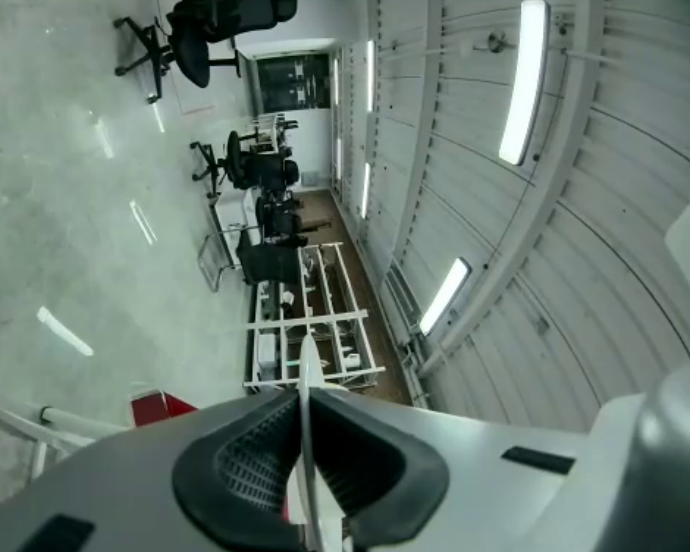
**Question:** Check the photo: how much farther is pixel <449, 407> than pixel <480, 323>?
**Answer:** Pixel <449, 407> is 0.38 meters farther back.

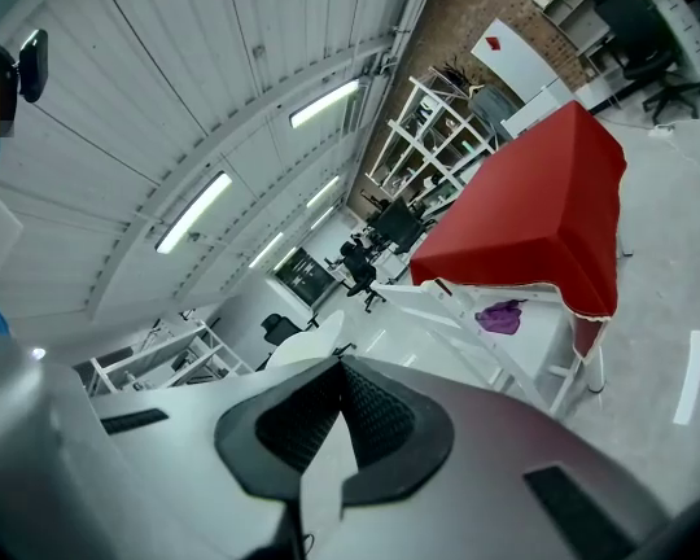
**Question:** Check the photo: how much farther is pixel <380, 163> than pixel <231, 128>?
**Answer:** Pixel <380, 163> is 2.30 meters farther back.

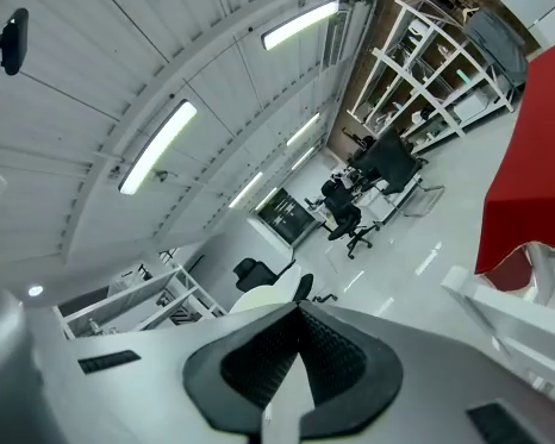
**Question:** Check the photo: how much farther is pixel <336, 70> than pixel <191, 116>?
**Answer:** Pixel <336, 70> is 1.32 meters farther back.

